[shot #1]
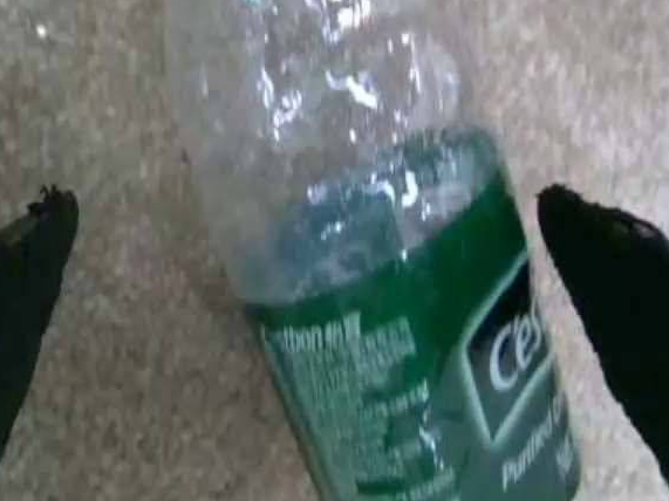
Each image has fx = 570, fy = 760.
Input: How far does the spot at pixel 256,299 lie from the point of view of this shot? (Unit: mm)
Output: 112
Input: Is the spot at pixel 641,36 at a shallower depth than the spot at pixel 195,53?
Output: No
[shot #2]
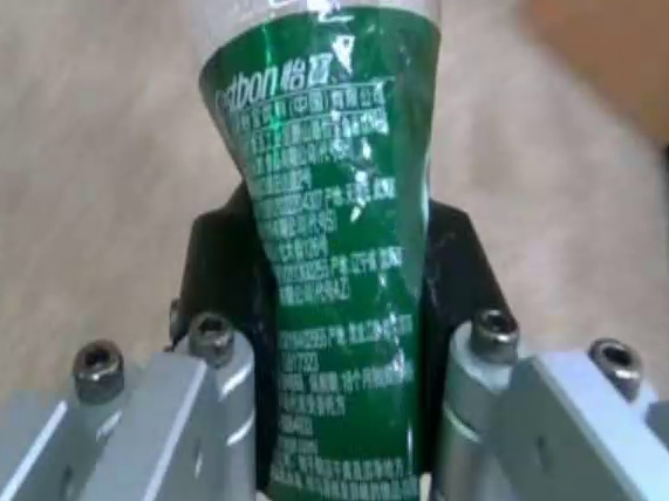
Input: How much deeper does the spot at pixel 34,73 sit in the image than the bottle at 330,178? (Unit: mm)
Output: 188
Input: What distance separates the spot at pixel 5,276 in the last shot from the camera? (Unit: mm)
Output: 261
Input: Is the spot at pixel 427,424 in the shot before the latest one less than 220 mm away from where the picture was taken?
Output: Yes
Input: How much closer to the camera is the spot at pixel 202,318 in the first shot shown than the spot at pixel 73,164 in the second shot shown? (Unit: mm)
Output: 147
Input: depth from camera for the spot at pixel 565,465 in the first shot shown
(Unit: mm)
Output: 119
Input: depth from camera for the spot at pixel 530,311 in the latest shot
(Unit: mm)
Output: 560
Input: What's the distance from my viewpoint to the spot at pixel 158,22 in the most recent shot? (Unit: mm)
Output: 339
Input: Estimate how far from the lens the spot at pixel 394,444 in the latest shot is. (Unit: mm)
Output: 99
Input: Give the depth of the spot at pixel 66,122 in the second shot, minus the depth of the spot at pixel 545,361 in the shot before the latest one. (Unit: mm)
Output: 175
